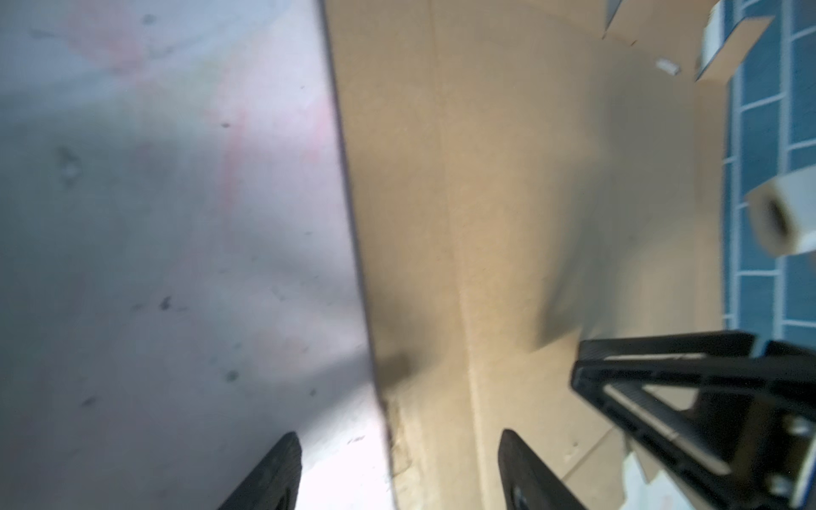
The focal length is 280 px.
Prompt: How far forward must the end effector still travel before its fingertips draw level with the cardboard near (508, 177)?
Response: About 9.7 centimetres.

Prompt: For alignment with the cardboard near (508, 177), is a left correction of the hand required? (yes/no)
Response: No.

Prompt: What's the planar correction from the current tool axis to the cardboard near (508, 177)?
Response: Right: 6.2 centimetres / up: 6.4 centimetres.

